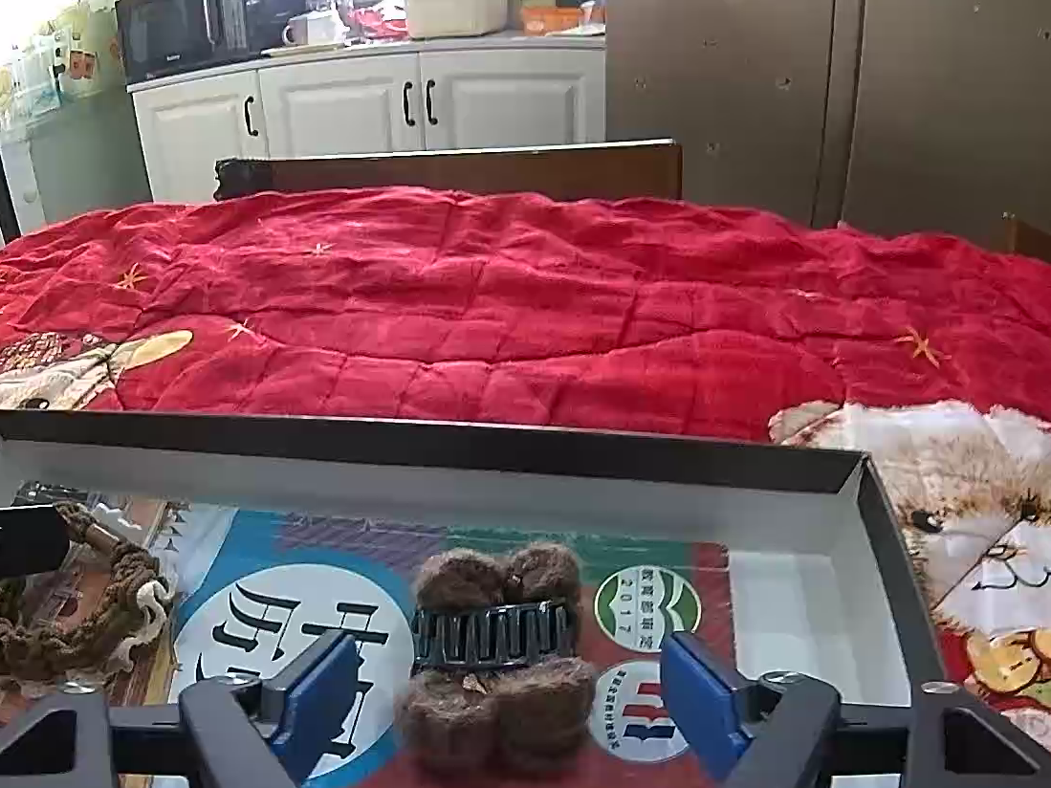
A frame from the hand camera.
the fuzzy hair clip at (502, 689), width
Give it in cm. 3.5 centimetres
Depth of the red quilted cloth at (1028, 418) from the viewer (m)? 0.261 metres
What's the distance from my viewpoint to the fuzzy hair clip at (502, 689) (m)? 0.144 metres
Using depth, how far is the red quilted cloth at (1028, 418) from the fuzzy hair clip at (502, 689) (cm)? 27.3 centimetres
